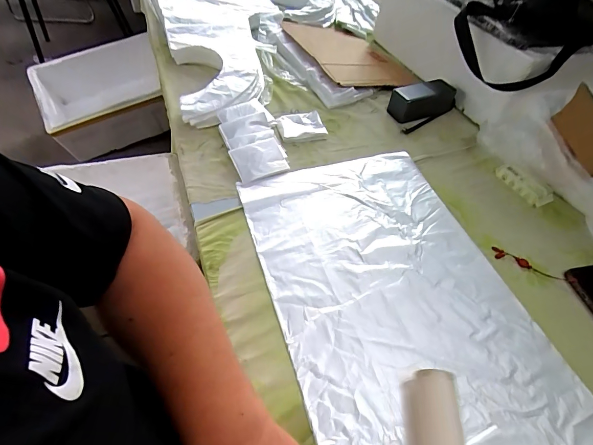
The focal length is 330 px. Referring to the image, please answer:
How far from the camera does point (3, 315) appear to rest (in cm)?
17.2

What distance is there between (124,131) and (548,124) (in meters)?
1.422

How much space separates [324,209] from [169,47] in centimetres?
57.2

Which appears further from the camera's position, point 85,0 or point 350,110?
point 85,0

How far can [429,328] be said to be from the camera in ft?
1.300

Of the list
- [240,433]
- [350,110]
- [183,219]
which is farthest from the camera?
[350,110]

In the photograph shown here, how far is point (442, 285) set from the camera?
435 millimetres

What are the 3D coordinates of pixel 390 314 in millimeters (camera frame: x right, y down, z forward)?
(115, 113, 401)

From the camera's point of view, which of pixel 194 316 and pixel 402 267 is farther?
pixel 402 267

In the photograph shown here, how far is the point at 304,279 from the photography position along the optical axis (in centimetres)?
42.7

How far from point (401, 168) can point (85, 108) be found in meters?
1.533

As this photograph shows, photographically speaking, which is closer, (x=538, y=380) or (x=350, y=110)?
(x=538, y=380)

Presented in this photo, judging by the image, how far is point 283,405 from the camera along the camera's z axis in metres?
0.333

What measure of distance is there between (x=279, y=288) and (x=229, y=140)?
11.54 inches

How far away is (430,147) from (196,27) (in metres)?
0.630

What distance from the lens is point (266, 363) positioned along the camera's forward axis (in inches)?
14.12

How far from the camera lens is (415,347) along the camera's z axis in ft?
1.236

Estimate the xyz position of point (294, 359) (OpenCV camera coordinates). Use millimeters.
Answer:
(-2, 153, 363)

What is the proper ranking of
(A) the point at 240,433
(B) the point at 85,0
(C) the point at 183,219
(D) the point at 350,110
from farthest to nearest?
(B) the point at 85,0 > (D) the point at 350,110 > (C) the point at 183,219 > (A) the point at 240,433

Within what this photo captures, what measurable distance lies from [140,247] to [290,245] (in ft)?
0.700

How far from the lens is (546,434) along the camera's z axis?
334mm

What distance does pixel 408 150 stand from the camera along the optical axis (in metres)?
0.594

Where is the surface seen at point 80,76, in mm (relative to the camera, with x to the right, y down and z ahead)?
(-962, -648, 1453)
